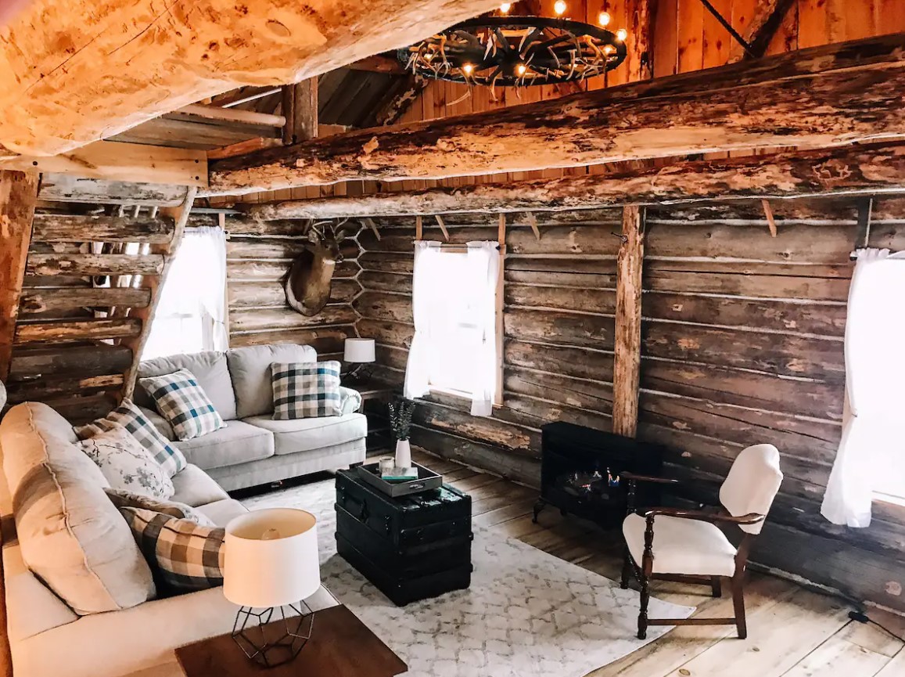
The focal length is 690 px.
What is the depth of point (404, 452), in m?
4.324
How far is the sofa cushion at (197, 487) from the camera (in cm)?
428.9
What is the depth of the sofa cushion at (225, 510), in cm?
395.1
